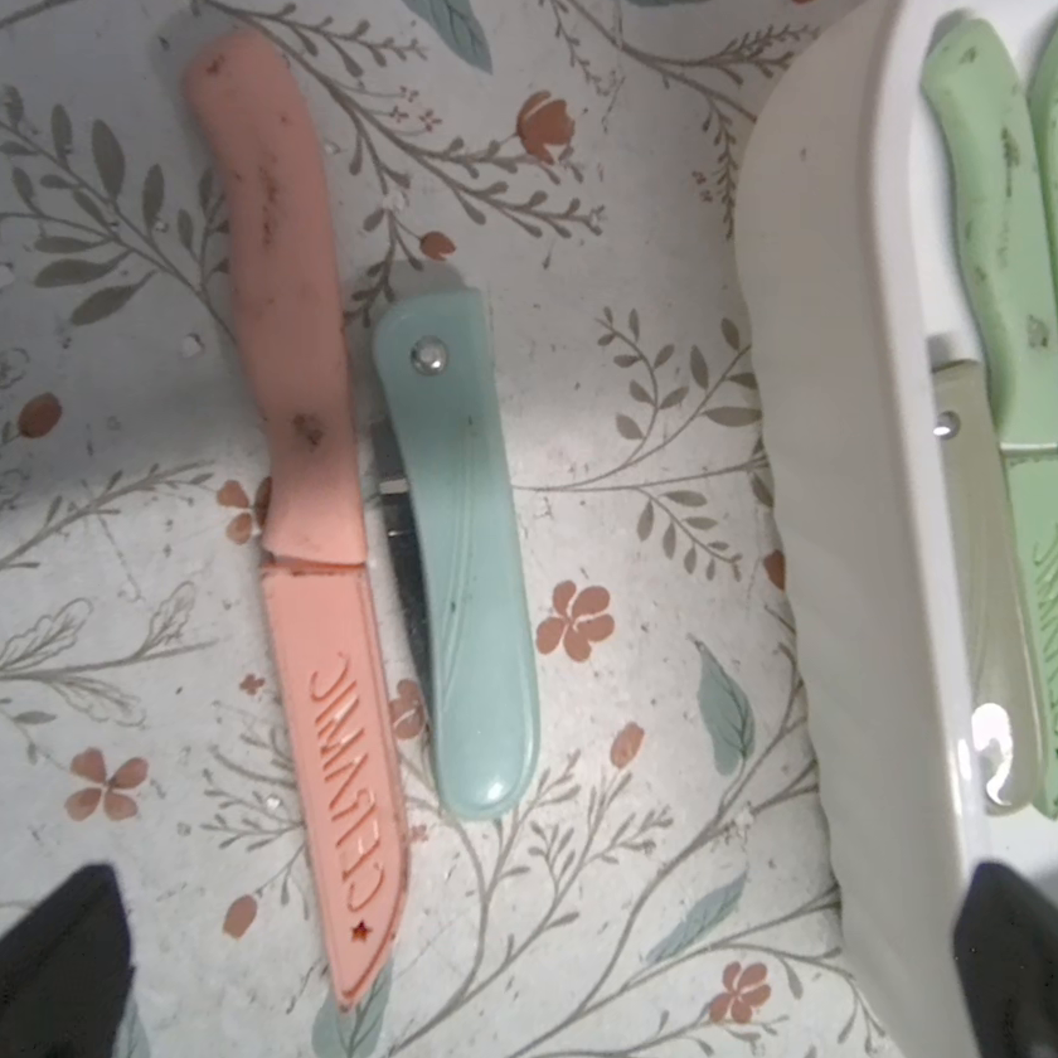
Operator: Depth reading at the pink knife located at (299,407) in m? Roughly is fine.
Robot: about 0.15m
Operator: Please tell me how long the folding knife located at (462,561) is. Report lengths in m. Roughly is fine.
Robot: about 0.10m
